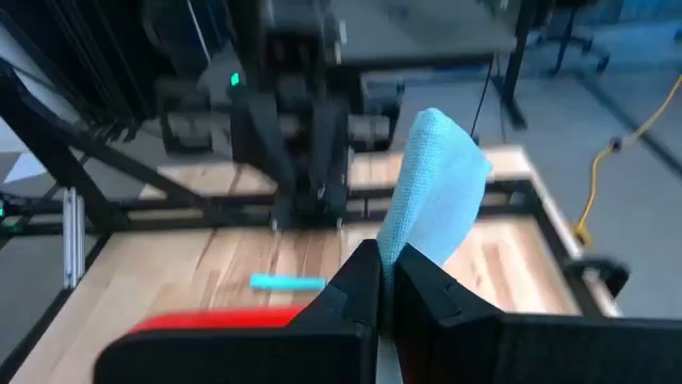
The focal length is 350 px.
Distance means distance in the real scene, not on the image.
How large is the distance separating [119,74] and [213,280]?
2466mm

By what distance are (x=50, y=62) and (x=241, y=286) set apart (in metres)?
2.676

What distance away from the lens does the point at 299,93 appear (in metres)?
0.271

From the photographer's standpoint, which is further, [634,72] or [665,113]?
[634,72]

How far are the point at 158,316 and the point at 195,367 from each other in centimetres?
53.7

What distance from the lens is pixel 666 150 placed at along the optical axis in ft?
6.469

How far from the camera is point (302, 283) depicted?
0.501 metres

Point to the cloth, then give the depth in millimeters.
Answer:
[431, 181], 105 millimeters

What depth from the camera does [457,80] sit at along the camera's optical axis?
2.834m

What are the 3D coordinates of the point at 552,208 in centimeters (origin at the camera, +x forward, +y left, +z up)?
(55.5, -33.6, -2.6)

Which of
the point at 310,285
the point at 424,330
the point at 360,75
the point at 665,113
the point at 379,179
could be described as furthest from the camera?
the point at 665,113

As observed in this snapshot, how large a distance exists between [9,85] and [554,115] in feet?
8.843

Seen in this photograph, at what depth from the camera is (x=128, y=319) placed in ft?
1.593

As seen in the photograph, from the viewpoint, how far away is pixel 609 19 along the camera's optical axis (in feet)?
10.318

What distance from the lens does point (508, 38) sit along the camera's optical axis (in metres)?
0.764

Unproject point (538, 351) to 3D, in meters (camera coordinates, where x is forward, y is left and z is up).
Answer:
(0.035, -0.020, -0.016)

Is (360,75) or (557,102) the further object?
(557,102)

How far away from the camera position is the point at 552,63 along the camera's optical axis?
9.439 ft
